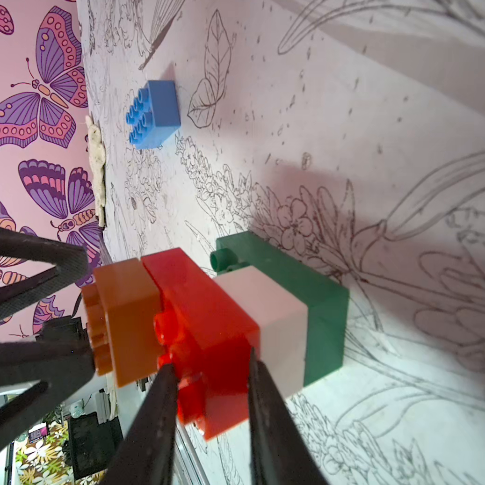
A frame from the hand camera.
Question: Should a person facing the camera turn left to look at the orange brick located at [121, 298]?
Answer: no

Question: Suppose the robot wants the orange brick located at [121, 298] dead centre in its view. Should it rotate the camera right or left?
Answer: left

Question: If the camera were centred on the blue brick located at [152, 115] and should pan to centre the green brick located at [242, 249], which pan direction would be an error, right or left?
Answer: left

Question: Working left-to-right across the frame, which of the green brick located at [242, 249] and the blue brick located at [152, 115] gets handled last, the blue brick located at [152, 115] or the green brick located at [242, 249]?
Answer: the green brick

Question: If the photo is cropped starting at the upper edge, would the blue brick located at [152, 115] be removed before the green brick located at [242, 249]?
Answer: yes

